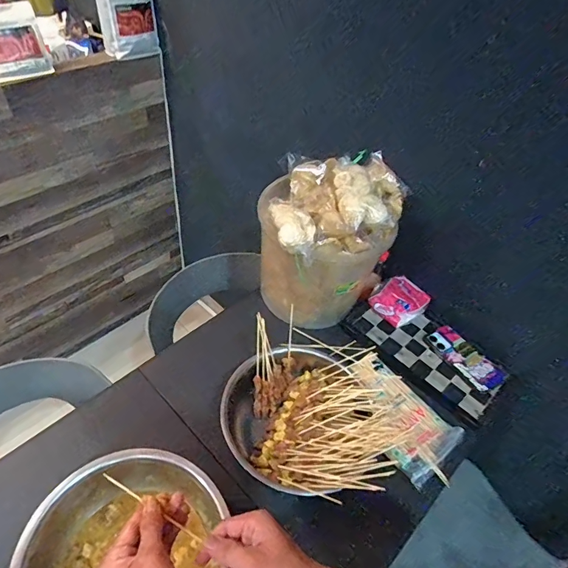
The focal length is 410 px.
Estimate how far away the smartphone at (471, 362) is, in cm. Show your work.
Opposite edges: (434, 330), (499, 388)
True span across the view ~ 19.0 cm
Apparent span = sqrt((499 - 434)**2 + (388 - 330)**2) = 87 px
Distance = focal length * true span / apparent span = 410 * 19.0 / 87 = 89.5 cm
